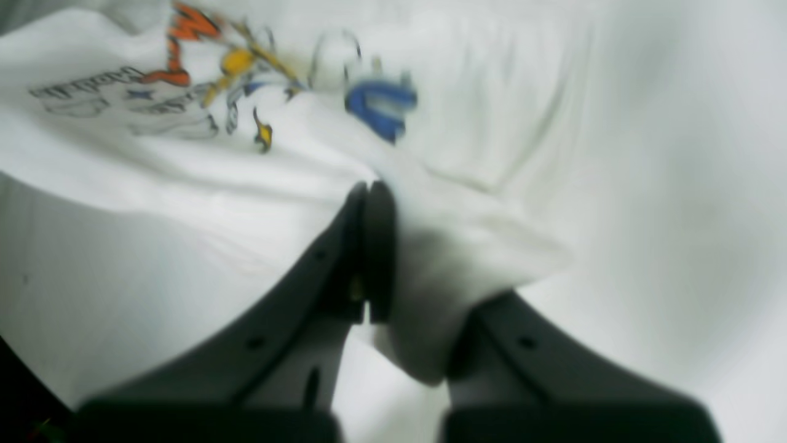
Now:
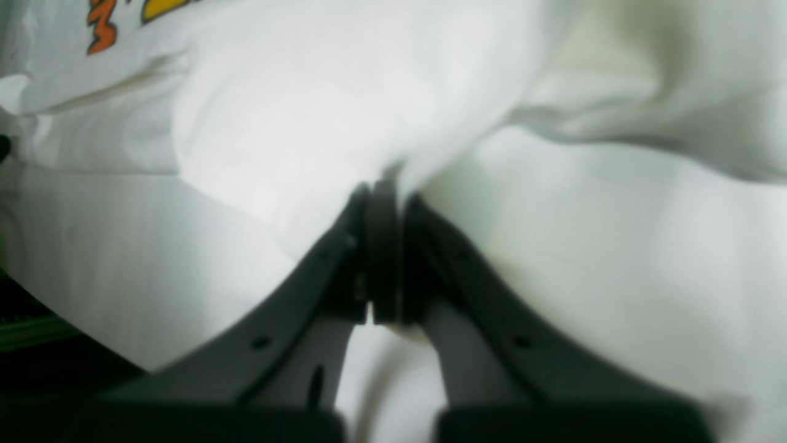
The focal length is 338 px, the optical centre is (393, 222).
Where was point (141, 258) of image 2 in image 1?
[99, 328]
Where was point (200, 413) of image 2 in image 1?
on the gripper
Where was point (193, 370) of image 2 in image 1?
on the gripper
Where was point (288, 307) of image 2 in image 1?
on the gripper
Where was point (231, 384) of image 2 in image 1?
on the gripper
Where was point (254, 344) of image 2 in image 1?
on the gripper
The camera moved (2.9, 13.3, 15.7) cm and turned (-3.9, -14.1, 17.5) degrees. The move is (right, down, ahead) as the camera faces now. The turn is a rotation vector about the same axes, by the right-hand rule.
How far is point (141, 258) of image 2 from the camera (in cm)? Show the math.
Same point in image 1: (99, 328)
Lens distortion: small
Corrected for the turn = (99, 328) rotated by (3.9, 14.1, -17.5) degrees = (258, 348)
Shift in x = 258 - 141 = 117 px
Pixels from centre = 258 - 393 = -135 px
Depth = (focal length · move right - pixels from centre · move ahead) / shift = (338 · 2.9 - (-135) · 15.7) / 117 = (980.2 - (-2119.5)) / 117 = 3099.7 / 117 = 26.5 cm
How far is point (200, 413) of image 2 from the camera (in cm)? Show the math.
Same point in image 1: it moves with the camera, so can't triangulate
Estimated depth ≈ 3.8 cm
